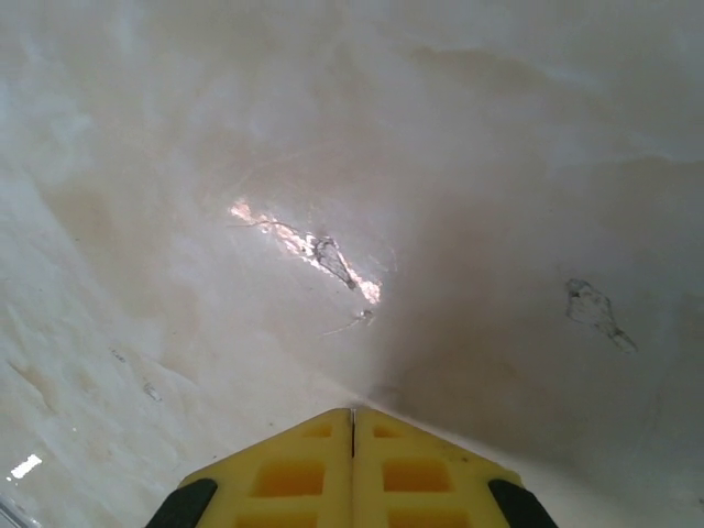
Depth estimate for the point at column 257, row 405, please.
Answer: Roughly 11.8cm from the viewpoint.
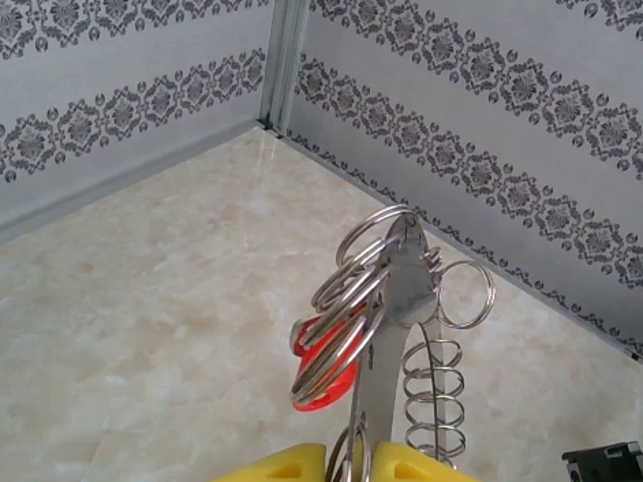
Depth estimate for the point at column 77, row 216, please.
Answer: Roughly 63.4cm from the viewpoint.
